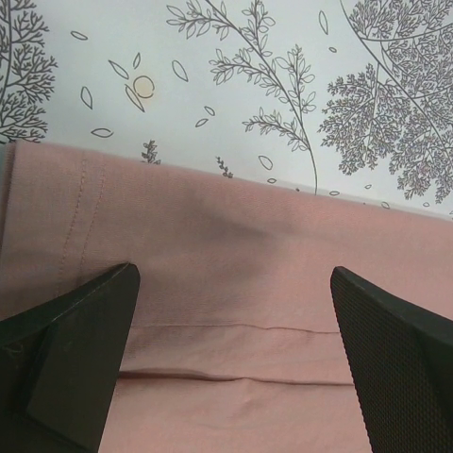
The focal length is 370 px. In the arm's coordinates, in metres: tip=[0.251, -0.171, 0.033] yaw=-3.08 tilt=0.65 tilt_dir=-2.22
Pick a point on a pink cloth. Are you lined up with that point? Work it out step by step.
Pink cloth: pixel (234, 363)
Where the gripper would land if lowered vertically: (214, 257)
Gap right in the image ≈ 0.008 m
Gap up in the image ≈ -0.061 m
Image right, in the arm's axes = (cos(yaw), sin(yaw)) = (cos(-3.08), sin(-3.08)) = (-0.998, -0.062)
Image up, in the arm's axes = (-sin(yaw), cos(yaw)) = (0.062, -0.998)
Move = gap right · image right + gap up · image up = 0.008 · (-0.998, -0.062) + (-0.061) · (0.062, -0.998) = (-0.012, 0.060) m
New position = tip + move = (0.251, -0.171) + (-0.012, 0.060) = (0.239, -0.111) m
Distance to move = √((-0.012)² + 0.060²) = 0.061 m
Lined up (within 0.02 m)? 0.061 ≥ 0.02, so no
